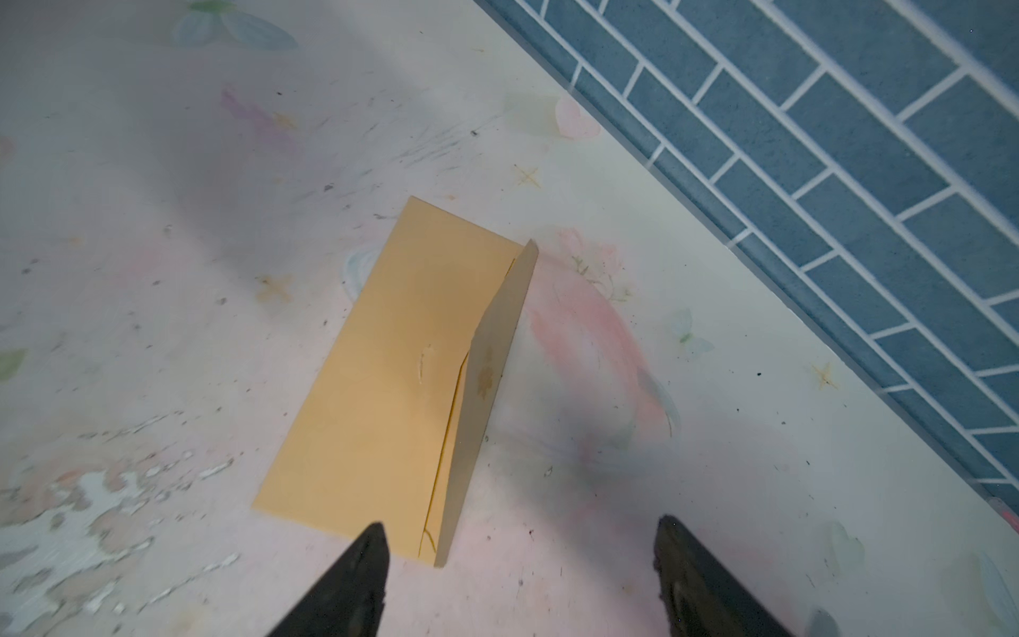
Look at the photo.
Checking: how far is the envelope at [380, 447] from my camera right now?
22.4 cm
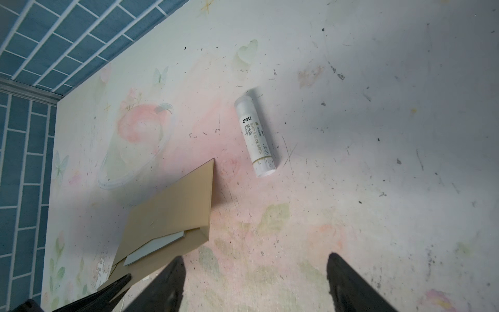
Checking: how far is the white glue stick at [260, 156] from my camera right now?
20.4 cm
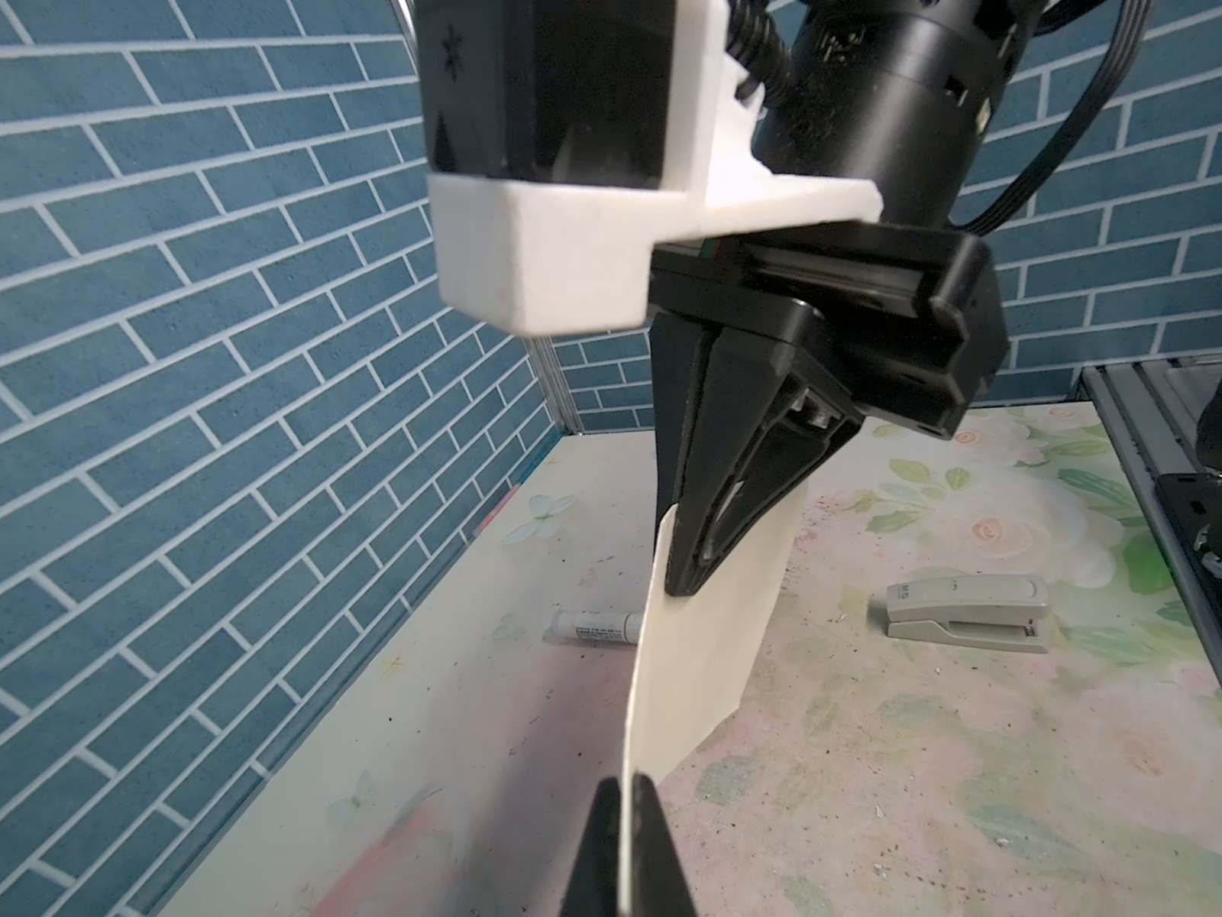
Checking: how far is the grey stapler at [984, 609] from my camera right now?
37.1 cm
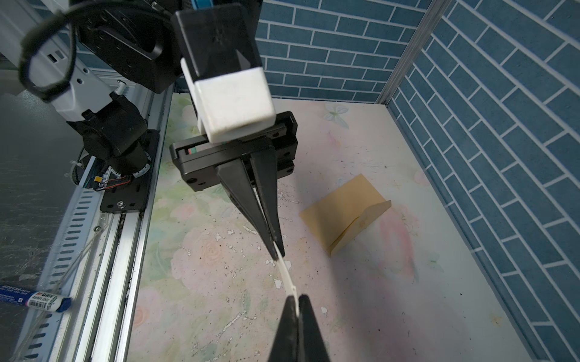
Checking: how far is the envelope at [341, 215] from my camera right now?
48.3 cm
